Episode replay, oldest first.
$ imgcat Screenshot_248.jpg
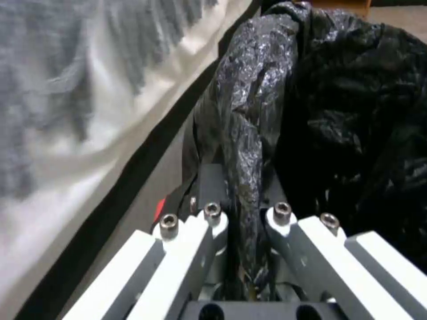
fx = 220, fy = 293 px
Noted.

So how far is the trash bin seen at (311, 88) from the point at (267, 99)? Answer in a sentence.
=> The real-world distance between the trash bin seen at (311, 88) and the point at (267, 99) is approximately 8.1 cm.
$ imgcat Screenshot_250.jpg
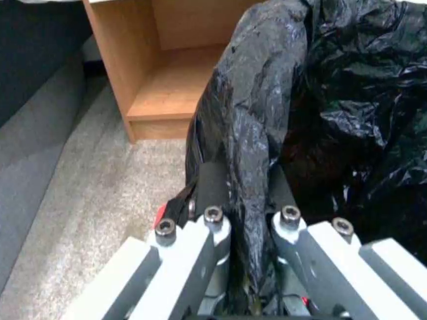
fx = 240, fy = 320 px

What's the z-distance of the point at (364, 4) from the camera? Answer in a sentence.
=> The point at (364, 4) lies at roughly 15.5 cm from the camera.
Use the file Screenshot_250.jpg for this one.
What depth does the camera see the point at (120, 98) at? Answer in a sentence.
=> In camera coordinates, the point at (120, 98) has a depth of 59.2 cm.
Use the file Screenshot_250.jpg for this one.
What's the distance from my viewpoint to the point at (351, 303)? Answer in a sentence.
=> Seen from the camera, the point at (351, 303) lies at a depth of 6.4 cm.
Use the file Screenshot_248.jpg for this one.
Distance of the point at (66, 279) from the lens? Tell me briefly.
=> The camera depth at the point at (66, 279) is 29.2 cm.
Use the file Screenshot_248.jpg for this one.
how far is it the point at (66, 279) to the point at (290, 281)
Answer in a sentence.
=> The direct distance between the point at (66, 279) and the point at (290, 281) works out to 31.7 cm.
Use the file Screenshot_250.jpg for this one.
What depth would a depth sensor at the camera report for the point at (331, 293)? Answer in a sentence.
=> The point at (331, 293) has a depth from the camera of 7.2 cm.
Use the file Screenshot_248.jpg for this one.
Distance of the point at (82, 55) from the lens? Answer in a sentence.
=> By my estimate, the point at (82, 55) is 19.8 cm from the camera.
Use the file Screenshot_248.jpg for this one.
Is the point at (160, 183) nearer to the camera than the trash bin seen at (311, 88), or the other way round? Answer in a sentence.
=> Of the trash bin seen at (311, 88) and the point at (160, 183), the one in front from the camera's view is the trash bin seen at (311, 88).
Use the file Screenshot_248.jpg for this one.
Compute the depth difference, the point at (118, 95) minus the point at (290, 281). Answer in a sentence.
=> From the viewpoint, the point at (118, 95) is farther than the point at (290, 281) by approximately 15.8 cm.
